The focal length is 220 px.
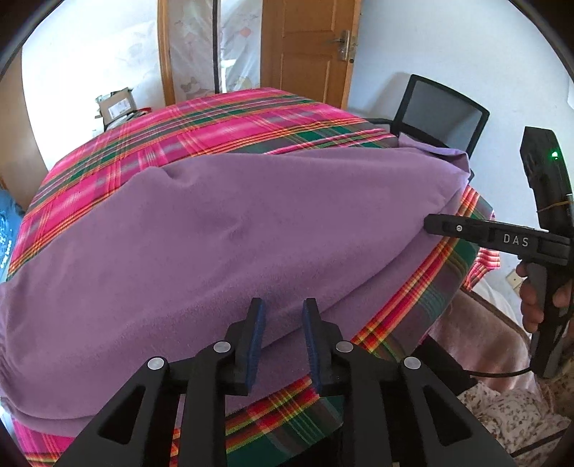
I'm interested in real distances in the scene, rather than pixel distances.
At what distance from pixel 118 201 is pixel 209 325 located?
14.8 centimetres

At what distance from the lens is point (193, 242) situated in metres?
0.151

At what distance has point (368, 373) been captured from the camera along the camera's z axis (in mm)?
62

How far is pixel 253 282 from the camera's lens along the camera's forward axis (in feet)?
0.436

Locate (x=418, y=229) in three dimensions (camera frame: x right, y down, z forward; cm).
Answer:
(12.6, -1.7, 18.4)

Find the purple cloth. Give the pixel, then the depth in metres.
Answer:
(229, 233), 0.157 metres

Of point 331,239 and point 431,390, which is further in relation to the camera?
point 331,239

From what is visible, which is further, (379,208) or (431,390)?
(379,208)

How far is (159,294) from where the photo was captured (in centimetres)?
12.5

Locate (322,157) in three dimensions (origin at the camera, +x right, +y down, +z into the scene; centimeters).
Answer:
(3.8, -9.3, 21.6)

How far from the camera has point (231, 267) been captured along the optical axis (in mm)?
141

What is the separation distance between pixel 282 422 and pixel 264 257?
107mm

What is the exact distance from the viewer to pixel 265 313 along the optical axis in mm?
115

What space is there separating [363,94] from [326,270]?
1.367 m

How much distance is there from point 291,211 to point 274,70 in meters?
1.708

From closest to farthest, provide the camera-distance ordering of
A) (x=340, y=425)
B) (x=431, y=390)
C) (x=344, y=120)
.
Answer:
1. (x=431, y=390)
2. (x=340, y=425)
3. (x=344, y=120)

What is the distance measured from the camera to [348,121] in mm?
398

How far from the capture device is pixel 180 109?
454 millimetres

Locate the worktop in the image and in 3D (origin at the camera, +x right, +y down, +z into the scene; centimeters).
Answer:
[222, 118], at (-12.8, -26.1, 38.2)

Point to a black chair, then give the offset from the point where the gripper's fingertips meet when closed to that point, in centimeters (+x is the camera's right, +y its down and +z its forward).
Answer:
[441,115], offset (72.2, -64.7, 57.2)
